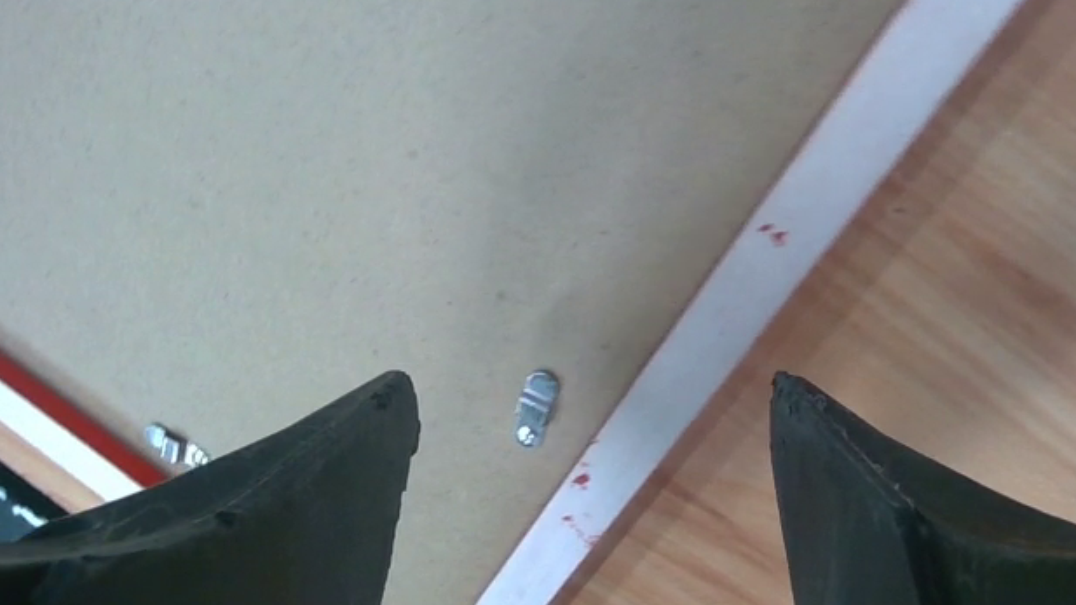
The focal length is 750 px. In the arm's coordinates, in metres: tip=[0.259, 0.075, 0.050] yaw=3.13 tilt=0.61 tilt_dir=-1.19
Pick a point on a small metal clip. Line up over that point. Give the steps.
Small metal clip: at (541, 387)
Where the gripper would land: (622, 340)
Gap right in the image: about -0.021 m
Gap up in the image: about -0.014 m
Image right, in the arm's axes = (cos(yaw), sin(yaw)) = (cos(3.13), sin(3.13)) = (-1.000, 0.012)
Image up, in the arm's axes = (-sin(yaw), cos(yaw)) = (-0.012, -1.000)
Move = gap right * image right + gap up * image up = -0.021 * (-1.000, 0.012) + (-0.014) * (-0.012, -1.000) = (0.021, 0.014) m
Target = tip + move = (0.259, 0.075) + (0.021, 0.014) = (0.280, 0.089) m
Length of the move = sqrt(0.021^2 + 0.014^2) = 0.025 m
Lined up to begin with (within 0.02 m)? 0.025 >= 0.02, so no
